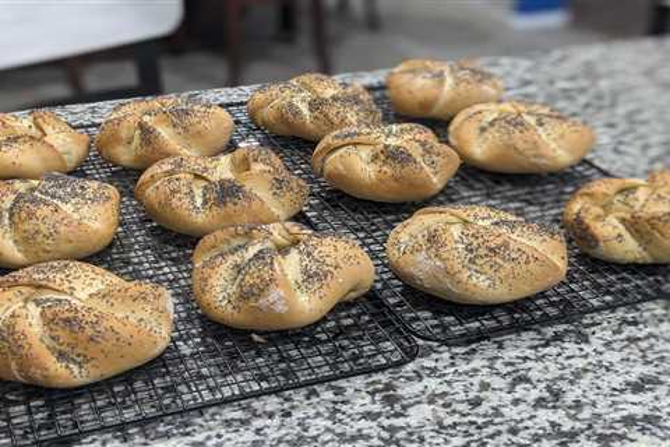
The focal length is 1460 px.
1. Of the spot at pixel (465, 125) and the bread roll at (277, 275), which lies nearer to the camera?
the bread roll at (277, 275)
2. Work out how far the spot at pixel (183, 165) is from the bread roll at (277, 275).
154 millimeters
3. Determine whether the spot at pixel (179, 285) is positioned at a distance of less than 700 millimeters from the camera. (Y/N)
N
